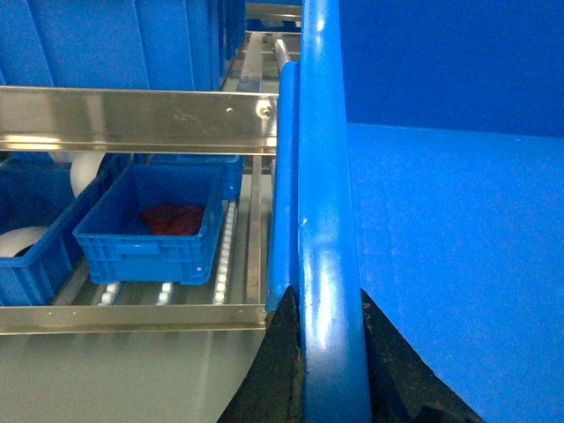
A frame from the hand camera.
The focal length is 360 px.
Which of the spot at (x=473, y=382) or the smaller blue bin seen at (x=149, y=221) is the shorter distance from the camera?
the spot at (x=473, y=382)

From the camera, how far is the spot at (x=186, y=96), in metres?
roughly 0.482 metres

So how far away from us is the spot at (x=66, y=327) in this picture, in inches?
roughly 35.1 inches

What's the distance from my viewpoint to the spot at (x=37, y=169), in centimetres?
roughly 120.6 centimetres

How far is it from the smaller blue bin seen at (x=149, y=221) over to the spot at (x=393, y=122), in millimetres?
roughly 1024 millimetres

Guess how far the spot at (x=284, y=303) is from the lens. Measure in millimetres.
roughly 85 millimetres

